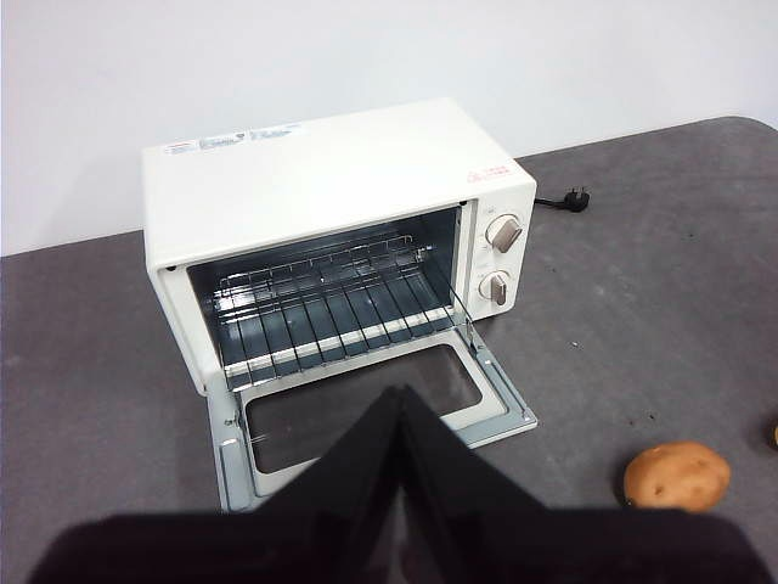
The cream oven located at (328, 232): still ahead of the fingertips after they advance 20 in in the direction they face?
nope
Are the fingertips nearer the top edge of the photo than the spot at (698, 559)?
Yep.
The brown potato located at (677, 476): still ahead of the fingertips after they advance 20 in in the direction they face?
nope
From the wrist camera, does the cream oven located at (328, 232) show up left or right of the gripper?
It's left for the cream oven located at (328, 232).
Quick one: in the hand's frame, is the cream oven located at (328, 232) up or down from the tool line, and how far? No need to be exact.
You'd move 0.05 m down.
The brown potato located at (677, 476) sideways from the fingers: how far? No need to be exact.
That's 0.23 m to the right.
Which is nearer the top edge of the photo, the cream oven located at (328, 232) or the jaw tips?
The cream oven located at (328, 232) is closer to the top edge than the jaw tips.
